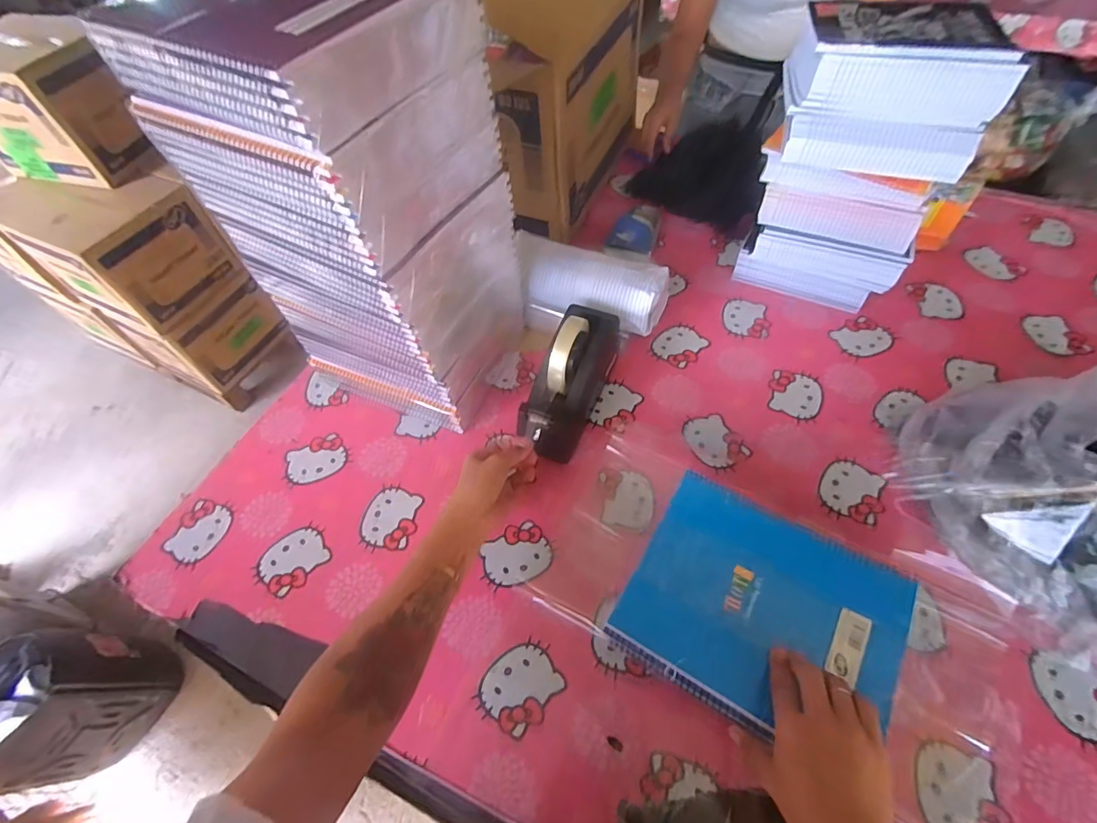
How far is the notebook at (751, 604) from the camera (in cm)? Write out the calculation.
Endpoints: (632, 572), (893, 699)
Real size ≈ 29.4 cm
Apparent size = sqrt((893 - 632)^2 + (699 - 572)^2) = 290 px
Focal length ≈ 490 px
Depth = focal length * real size / apparent size = 490 * 29.4 / 290 = 49.7 cm
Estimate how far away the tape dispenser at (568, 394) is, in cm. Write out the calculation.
Endpoints: (603, 311), (538, 456)
Real size ≈ 21.3 cm
Apparent size = sqrt((603 - 538)^2 + (456 - 311)^2) = 159 px
Depth = focal length * real size / apparent size = 490 * 21.3 / 159 = 65.6 cm
